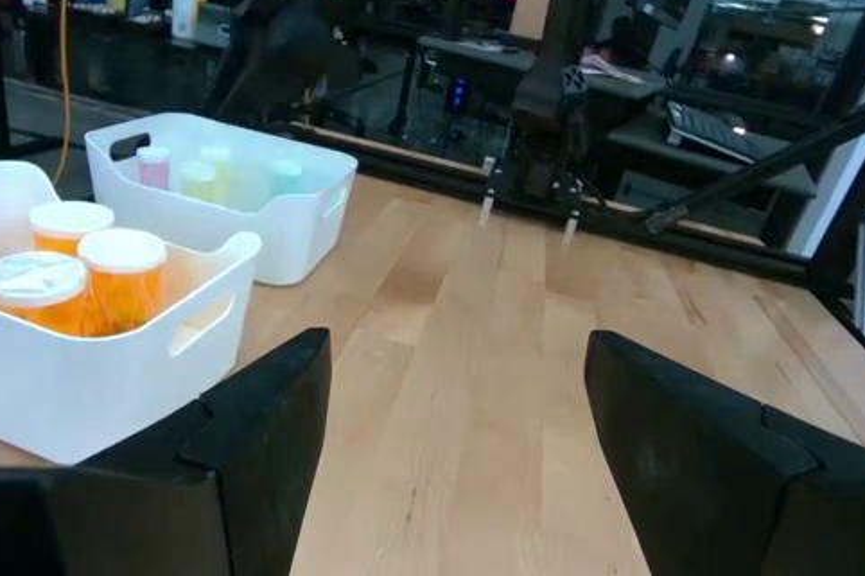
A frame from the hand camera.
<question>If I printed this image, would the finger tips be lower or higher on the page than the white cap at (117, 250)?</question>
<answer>Lower</answer>
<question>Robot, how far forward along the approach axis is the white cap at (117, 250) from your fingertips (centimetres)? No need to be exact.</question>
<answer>Roughly 21 cm</answer>
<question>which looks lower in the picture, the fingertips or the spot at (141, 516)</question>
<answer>The spot at (141, 516)</answer>
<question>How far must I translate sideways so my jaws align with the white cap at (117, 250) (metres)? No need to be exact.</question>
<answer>Left by 0.17 m</answer>
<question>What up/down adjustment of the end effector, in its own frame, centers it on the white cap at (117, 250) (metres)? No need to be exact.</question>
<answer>Down by 0.05 m</answer>
